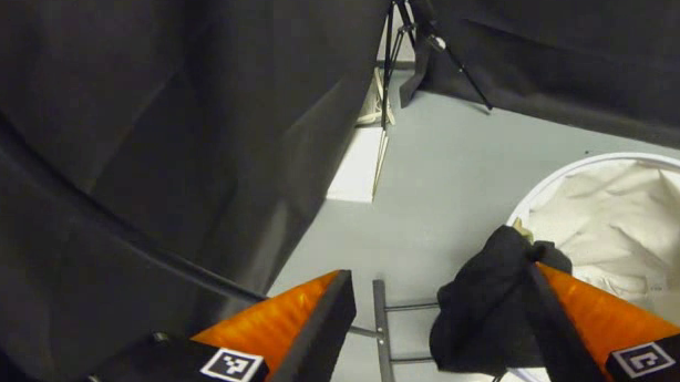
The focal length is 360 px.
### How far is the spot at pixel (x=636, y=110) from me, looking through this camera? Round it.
0.66m

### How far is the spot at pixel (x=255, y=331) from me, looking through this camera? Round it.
0.11m

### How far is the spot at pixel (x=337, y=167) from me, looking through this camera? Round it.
1.01m

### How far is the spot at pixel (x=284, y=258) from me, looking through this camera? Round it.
1.00m

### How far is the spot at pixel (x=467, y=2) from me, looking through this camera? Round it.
0.72m

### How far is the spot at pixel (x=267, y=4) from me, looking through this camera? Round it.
0.65m

